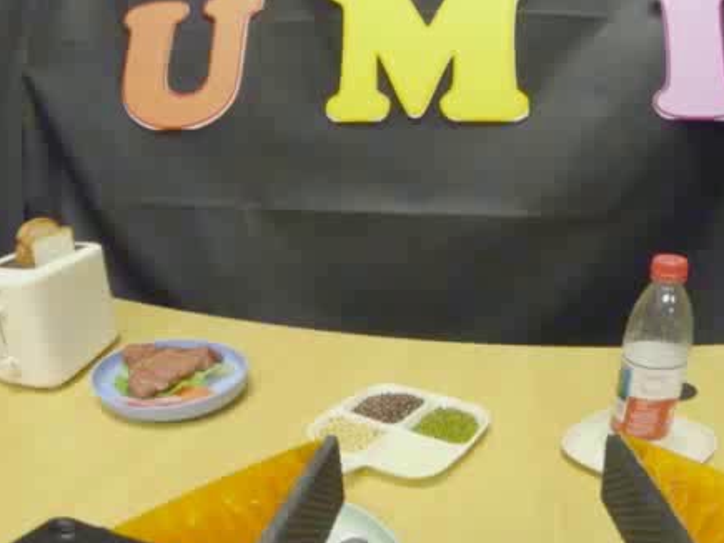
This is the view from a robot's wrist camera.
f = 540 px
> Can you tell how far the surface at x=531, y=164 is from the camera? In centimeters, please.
Roughly 81.4 cm from the viewpoint.
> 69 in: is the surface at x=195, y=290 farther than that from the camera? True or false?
false
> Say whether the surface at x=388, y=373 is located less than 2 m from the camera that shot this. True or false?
true
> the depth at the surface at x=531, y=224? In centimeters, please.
It's roughly 83.5 cm from the lens.
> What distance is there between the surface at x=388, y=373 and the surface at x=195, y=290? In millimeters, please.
Around 489 mm, point to point.
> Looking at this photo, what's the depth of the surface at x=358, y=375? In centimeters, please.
The depth is 67.7 cm.
